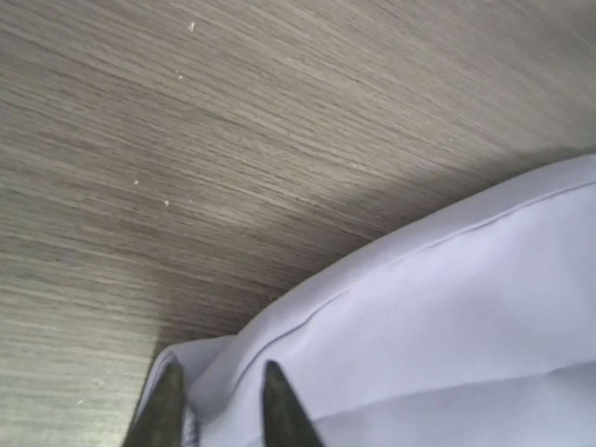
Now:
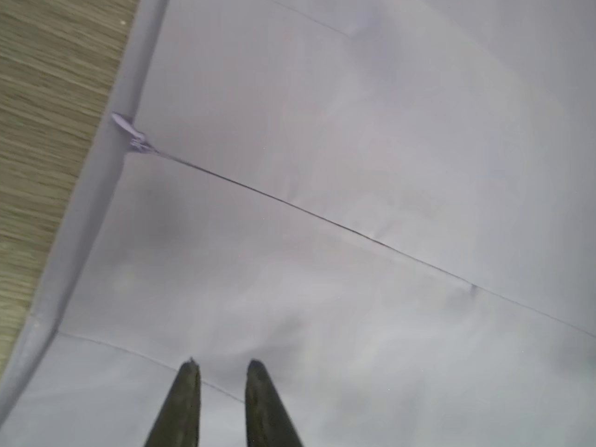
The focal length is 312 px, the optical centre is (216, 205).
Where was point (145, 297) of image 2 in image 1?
out of view
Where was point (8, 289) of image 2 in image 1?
out of view
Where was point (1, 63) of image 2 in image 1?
[2, 241]
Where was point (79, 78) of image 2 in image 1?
[87, 244]
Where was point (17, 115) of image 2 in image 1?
[22, 293]
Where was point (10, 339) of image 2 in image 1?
out of view
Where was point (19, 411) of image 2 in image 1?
out of view
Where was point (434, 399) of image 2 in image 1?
out of view
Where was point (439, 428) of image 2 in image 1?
out of view
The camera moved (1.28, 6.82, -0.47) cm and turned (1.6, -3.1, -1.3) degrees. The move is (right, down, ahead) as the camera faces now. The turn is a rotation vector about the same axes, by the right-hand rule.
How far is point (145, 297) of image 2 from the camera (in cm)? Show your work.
Same point in image 1: out of view, so can't triangulate
Depth ≈ 13.9 cm
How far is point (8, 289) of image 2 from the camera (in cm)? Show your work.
Same point in image 1: out of view, so can't triangulate
Depth ≈ 12.7 cm
